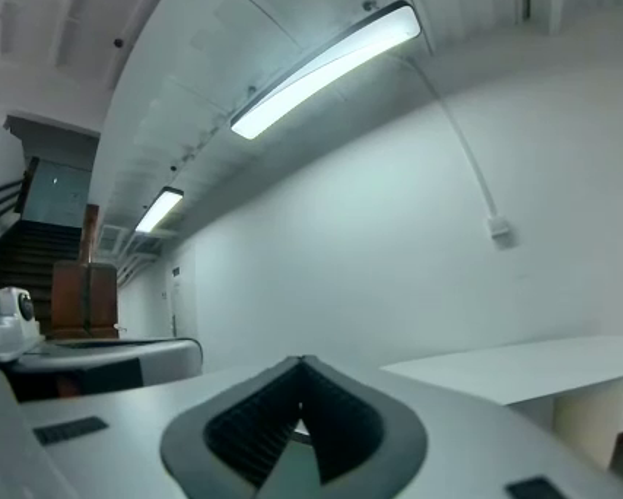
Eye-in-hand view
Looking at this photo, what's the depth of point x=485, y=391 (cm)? 52.2 centimeters.
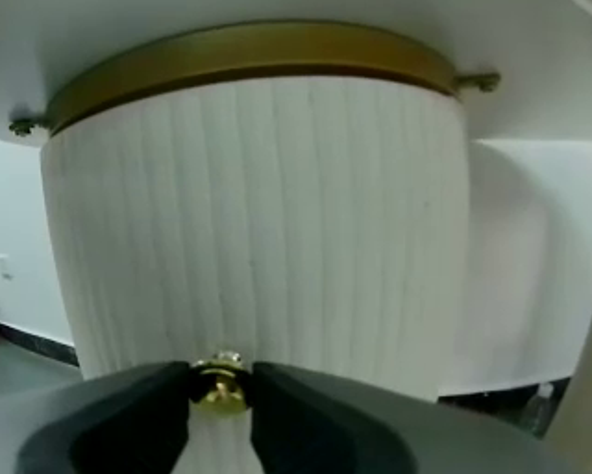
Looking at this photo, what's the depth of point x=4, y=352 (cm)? 78.3 centimeters.
